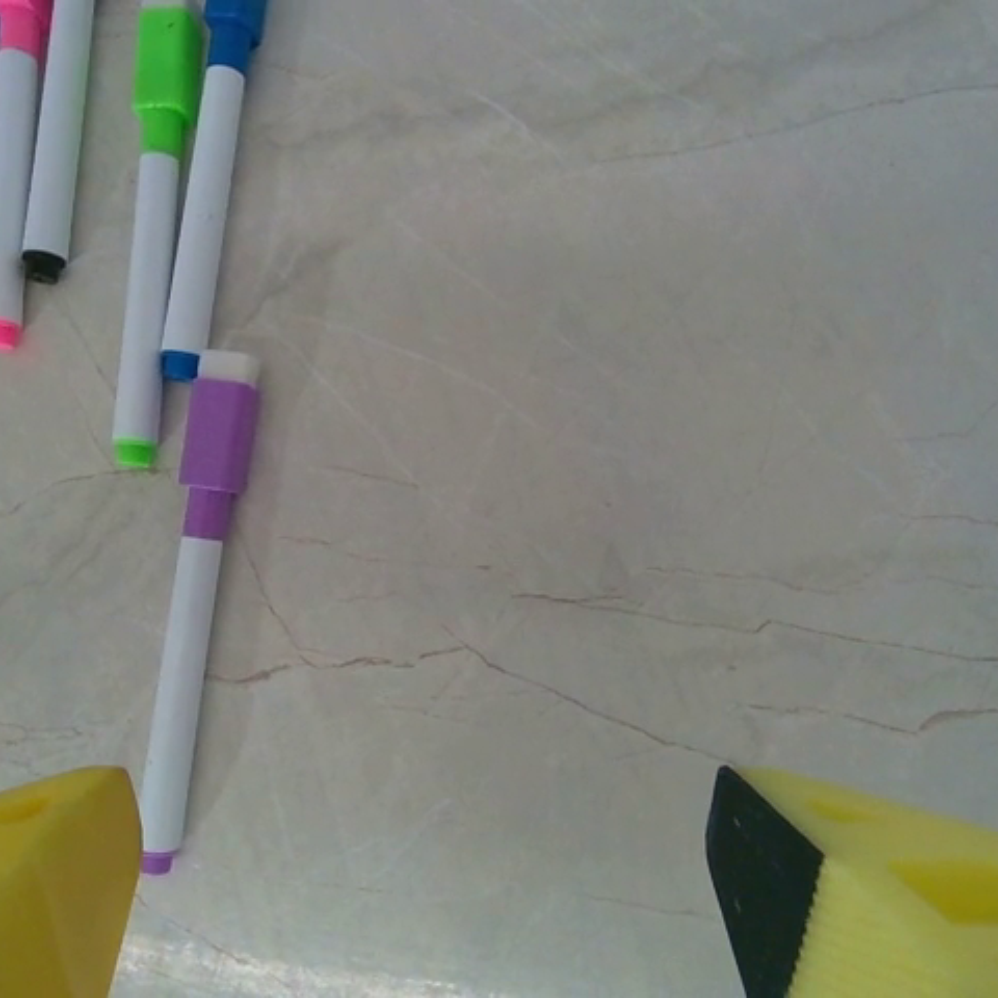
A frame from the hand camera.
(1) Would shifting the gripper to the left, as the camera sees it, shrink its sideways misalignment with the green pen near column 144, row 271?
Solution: yes
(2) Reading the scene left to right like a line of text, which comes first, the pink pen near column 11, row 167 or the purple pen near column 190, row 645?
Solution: the pink pen
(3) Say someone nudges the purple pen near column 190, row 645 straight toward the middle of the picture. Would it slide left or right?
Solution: right
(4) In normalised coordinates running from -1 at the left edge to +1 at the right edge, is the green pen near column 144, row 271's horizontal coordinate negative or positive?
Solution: negative
